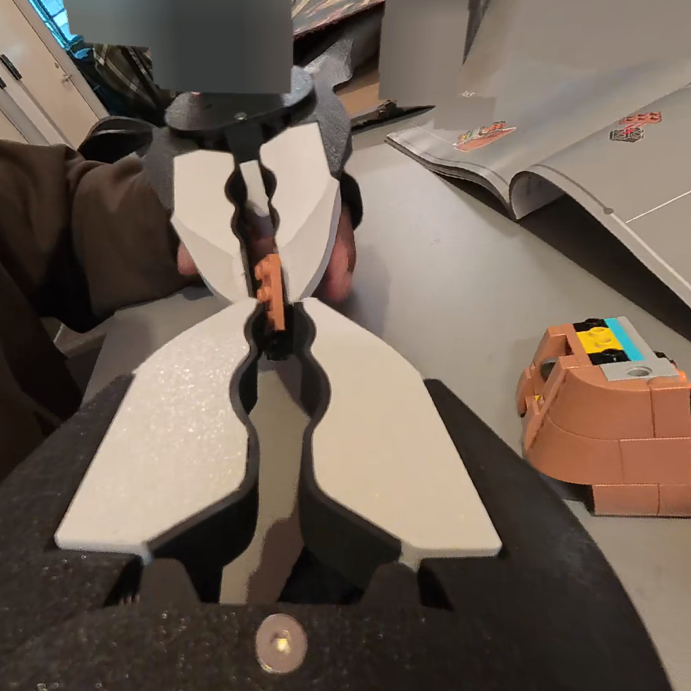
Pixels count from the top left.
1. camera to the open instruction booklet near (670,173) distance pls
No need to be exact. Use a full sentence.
The open instruction booklet near (670,173) sits 21 cm from the camera.
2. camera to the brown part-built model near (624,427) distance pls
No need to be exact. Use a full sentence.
The brown part-built model near (624,427) sits 14 cm from the camera.
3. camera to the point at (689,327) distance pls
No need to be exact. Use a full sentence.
The point at (689,327) sits 20 cm from the camera.
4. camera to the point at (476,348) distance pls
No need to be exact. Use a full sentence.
The point at (476,348) sits 23 cm from the camera.
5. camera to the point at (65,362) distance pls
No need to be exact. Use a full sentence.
The point at (65,362) sits 38 cm from the camera.
